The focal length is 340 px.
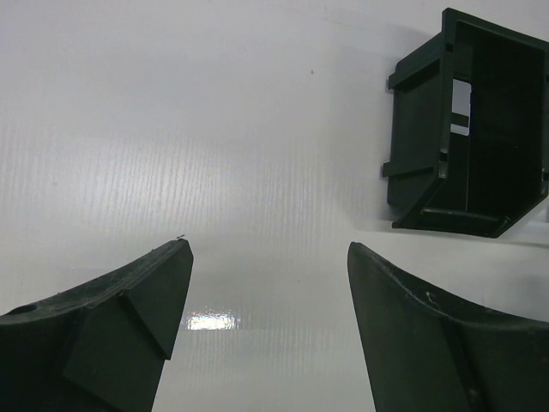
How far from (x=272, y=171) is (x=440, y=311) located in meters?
0.24

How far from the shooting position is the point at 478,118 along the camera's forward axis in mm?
356

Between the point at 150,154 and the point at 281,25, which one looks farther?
the point at 281,25

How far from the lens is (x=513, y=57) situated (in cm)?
30.7

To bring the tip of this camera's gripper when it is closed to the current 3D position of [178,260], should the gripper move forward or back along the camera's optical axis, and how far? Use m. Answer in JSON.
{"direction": "back", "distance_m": 0.019}

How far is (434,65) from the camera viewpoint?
275 mm

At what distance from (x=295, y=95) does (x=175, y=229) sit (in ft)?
0.52

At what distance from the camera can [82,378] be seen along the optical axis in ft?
0.23

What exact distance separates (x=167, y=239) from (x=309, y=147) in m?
0.15

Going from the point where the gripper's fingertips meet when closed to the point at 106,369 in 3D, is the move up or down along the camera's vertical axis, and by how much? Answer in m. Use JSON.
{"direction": "down", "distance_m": 0.022}

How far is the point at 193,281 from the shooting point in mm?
275

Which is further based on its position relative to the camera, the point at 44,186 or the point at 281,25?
the point at 281,25

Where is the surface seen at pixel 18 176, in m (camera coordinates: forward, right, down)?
(0.243, -0.190, -0.024)

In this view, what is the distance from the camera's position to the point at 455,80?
350 mm

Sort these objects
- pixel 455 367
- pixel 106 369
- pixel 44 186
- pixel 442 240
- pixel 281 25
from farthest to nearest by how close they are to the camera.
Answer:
pixel 442 240
pixel 281 25
pixel 44 186
pixel 106 369
pixel 455 367

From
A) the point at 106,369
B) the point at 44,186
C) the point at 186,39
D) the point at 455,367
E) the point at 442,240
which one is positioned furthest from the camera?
the point at 442,240

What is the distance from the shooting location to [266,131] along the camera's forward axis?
0.30m

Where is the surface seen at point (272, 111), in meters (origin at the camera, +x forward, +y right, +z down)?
(0.300, -0.005, -0.088)

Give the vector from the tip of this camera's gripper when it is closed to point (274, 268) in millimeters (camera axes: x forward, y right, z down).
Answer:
(145, 1, 35)

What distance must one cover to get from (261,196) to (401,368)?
223mm

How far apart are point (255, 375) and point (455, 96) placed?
1.107ft

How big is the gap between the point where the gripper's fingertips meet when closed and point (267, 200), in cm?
14.8

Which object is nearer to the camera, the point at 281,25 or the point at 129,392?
the point at 129,392

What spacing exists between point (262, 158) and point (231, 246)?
0.08 m

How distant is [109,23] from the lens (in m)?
0.26

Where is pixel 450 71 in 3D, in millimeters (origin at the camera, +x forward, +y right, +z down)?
(264, 137, -109)

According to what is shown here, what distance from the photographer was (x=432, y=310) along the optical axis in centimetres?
7.3
